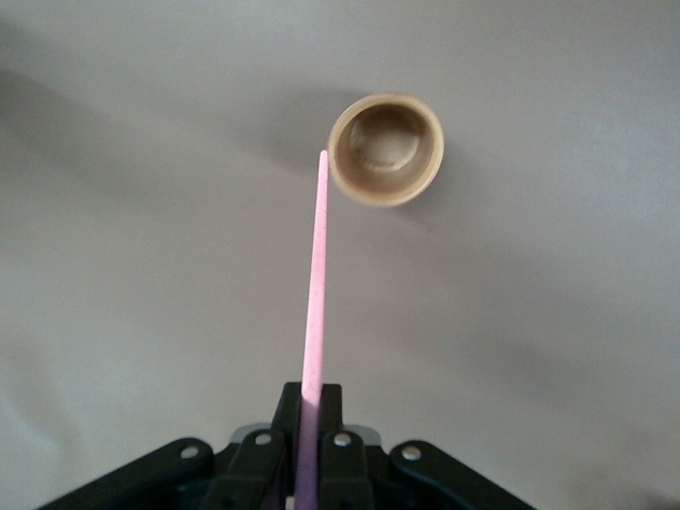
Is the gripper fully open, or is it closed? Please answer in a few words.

Closed or nearly closed

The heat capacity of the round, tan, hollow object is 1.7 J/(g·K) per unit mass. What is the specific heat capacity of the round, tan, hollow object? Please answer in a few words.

1.7 J/(g·K)

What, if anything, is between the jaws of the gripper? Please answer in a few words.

A thin pink strip

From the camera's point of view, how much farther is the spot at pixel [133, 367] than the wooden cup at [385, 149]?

Around 0.137 meters.

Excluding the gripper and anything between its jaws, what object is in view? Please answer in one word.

Cup

